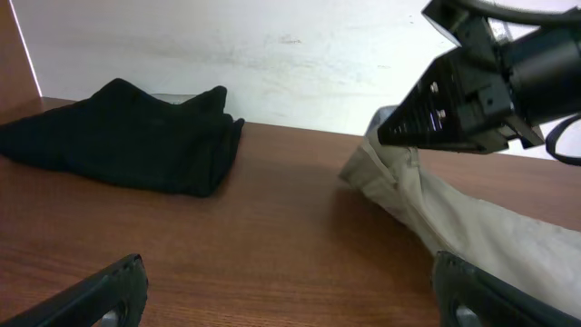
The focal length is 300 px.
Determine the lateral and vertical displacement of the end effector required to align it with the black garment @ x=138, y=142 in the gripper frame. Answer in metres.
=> 0.235m to the left / 0.095m down
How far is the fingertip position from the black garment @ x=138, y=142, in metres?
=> ~0.430m
